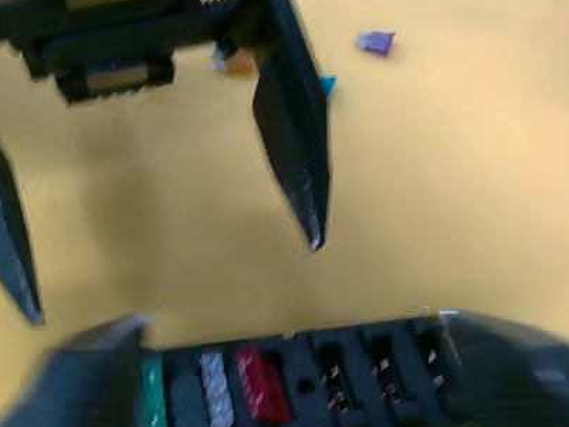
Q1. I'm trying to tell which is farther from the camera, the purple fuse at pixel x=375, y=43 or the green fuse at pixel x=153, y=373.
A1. The purple fuse.

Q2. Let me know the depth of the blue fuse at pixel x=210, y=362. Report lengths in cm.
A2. 14.5 centimetres.

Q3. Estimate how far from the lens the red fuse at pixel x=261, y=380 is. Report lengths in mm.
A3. 141 millimetres.

